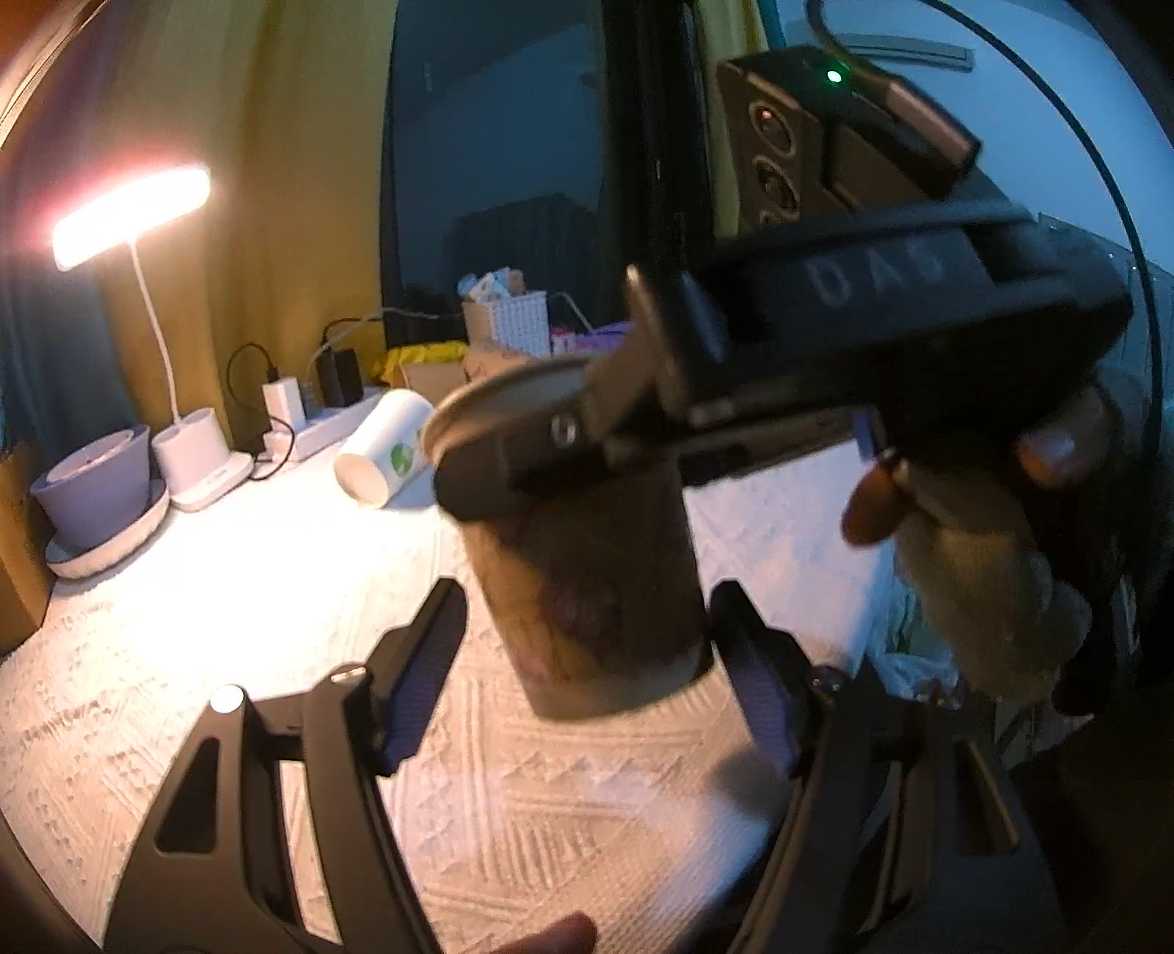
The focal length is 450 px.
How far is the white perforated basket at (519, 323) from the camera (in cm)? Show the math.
Actual span ≈ 11.9 cm
Edges: (467, 332), (548, 323)
Apparent span = √((548 - 467)² + (332 - 323)²) = 81 px
Distance = focal length × actual span / apparent span = 450 × 11.9 / 81 = 66.1 cm
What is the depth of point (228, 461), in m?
0.39
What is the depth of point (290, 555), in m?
0.27
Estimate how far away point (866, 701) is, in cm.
6.7
